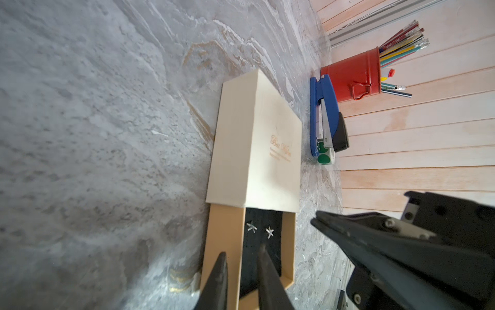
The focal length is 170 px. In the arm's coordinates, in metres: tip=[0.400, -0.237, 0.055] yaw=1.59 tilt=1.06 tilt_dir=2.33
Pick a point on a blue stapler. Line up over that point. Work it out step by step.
Blue stapler: at (329, 131)
Spot straight below the gripper: (235, 254)
Gap right in the image ~ 0.268 m
Gap up in the image ~ 0.133 m
Image right, in the arm's axes = (cos(yaw), sin(yaw)) = (cos(1.59), sin(1.59)) = (-0.019, 1.000)
Image up, in the arm's axes = (-sin(yaw), cos(yaw)) = (-1.000, -0.019)
Move = gap right * image right + gap up * image up = 0.268 * (-0.019, 1.000) + 0.133 * (-1.000, -0.019) = (-0.138, 0.265) m
New position = tip + move = (0.400, -0.237) + (-0.138, 0.265) = (0.262, 0.028) m
Distance to move = sqrt((-0.138)**2 + 0.265**2) = 0.299 m
Lined up to begin with (within 0.02 m)? 0.299 >= 0.02, so no
